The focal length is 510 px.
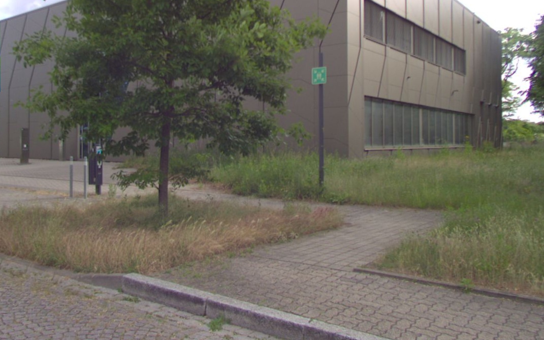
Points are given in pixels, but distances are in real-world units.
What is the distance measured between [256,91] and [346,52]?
13.3 m

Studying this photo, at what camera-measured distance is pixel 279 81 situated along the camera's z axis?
7.48 m

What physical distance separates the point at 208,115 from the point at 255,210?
2.54 metres

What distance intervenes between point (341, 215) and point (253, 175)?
5923 mm

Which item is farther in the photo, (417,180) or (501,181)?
(501,181)

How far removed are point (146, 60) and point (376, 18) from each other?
606 inches

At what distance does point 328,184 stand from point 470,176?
5366mm

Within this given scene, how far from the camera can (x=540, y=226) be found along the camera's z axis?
6791 mm

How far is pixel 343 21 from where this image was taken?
65.7 feet

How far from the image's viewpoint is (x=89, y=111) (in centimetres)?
707

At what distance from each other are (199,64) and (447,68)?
27241mm

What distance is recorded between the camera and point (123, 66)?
29.7 feet

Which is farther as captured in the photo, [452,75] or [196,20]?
[452,75]

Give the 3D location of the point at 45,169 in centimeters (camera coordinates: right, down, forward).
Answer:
(-1130, 3, 2429)

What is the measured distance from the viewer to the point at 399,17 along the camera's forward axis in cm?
2499

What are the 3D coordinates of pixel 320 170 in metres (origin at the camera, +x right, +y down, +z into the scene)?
(1.38, 0.00, 15.12)

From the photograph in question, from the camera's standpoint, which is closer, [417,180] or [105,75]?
[105,75]

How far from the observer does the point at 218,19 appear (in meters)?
8.42

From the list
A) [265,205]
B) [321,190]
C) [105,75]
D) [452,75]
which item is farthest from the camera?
[452,75]

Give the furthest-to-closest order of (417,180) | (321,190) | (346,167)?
(346,167), (417,180), (321,190)

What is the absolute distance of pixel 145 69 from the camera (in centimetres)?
1014

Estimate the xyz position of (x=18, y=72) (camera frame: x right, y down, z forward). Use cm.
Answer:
(-1783, -663, 3346)

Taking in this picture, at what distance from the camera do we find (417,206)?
11.4 metres
